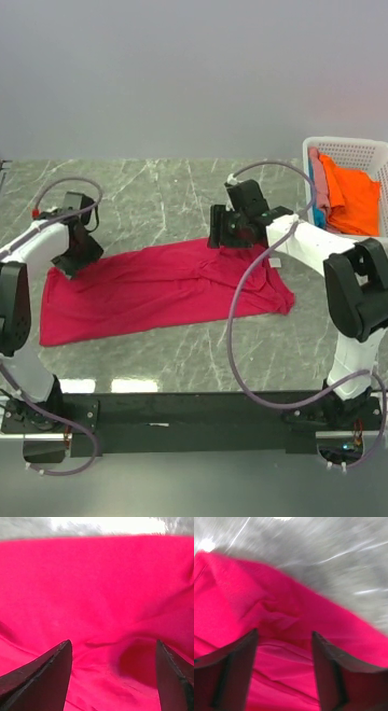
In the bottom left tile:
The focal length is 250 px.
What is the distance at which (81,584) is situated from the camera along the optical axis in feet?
0.672

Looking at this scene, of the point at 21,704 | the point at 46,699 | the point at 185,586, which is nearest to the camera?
the point at 21,704

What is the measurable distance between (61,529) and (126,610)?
0.085 metres

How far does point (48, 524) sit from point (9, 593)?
0.073 meters

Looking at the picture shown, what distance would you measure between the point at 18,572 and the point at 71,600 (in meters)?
0.057

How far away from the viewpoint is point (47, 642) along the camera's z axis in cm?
22.9

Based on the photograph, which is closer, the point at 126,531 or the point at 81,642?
the point at 126,531

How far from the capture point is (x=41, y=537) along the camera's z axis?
0.215 meters

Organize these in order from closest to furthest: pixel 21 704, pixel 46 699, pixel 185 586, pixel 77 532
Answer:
pixel 21 704 → pixel 46 699 → pixel 185 586 → pixel 77 532

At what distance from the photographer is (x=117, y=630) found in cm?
19.9

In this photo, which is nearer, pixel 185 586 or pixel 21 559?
pixel 185 586

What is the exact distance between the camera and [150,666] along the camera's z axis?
18.5cm

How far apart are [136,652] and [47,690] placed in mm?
100

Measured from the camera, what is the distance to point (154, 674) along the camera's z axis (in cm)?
18.3

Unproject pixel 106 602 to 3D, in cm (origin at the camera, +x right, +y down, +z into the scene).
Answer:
(0.8, -0.9, 19.9)

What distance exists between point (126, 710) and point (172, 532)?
0.143 m

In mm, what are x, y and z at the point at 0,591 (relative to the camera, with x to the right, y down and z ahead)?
(-89, -21, 238)

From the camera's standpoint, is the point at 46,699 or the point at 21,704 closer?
the point at 21,704

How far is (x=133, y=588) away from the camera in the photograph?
7.37 inches

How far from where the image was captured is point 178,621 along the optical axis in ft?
0.566

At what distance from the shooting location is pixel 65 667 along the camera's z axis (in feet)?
0.436

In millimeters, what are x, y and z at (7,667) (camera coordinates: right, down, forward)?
(-91, 55, 261)

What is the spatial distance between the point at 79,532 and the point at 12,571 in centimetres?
7.5
